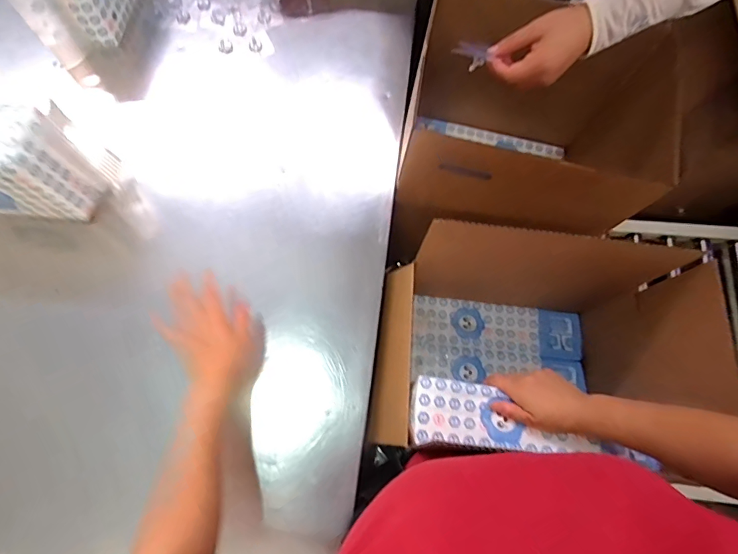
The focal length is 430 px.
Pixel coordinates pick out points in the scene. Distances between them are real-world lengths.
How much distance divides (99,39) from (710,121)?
1.328m

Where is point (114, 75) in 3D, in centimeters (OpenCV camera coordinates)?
(-45.9, -36.0, 76.5)

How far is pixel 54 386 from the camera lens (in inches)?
23.56

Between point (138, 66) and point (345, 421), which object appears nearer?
point (345, 421)

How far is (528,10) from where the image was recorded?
0.653 meters

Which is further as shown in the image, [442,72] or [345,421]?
[442,72]

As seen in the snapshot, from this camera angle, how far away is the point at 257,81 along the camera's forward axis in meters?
0.763

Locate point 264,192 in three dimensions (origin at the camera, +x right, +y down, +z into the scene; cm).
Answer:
(-16.5, -13.1, 67.3)

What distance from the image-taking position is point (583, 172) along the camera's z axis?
0.557 m

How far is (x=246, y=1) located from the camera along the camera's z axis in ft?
2.568

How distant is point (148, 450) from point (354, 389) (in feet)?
0.994

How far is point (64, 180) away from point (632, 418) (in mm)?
754

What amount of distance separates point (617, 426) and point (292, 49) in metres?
0.741

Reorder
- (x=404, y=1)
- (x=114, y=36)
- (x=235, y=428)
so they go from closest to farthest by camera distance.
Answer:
1. (x=235, y=428)
2. (x=114, y=36)
3. (x=404, y=1)

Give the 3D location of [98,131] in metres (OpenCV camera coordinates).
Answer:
(-0.485, -0.259, 0.760)

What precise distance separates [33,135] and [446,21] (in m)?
0.608

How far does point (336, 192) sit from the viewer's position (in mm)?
677

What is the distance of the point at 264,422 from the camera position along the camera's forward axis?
58.6 centimetres

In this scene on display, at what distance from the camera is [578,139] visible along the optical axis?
831mm

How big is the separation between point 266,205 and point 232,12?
0.385 meters

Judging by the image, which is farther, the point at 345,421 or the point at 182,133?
the point at 182,133

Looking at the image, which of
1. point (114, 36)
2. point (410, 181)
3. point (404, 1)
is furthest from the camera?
point (404, 1)

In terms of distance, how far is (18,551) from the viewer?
0.522m
